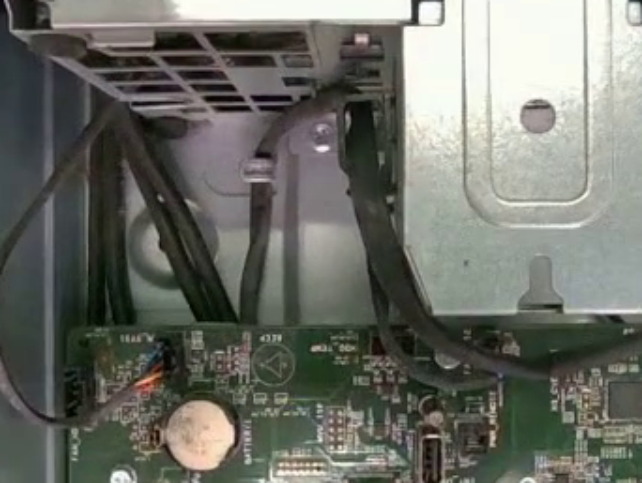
camera to the coin battery at (x=198, y=435) distance pls
a) 21.1 cm
b) 12.2 cm

a

camera to the metal drive cage at (x=530, y=76) distance pls
a) 117.7 cm
b) 56.8 cm
c) 13.2 cm
d) 27.4 cm

c

camera to pixel (x=29, y=59) distance pls
a) 38.5 cm
b) 135.6 cm
c) 20.5 cm
d) 72.2 cm

c

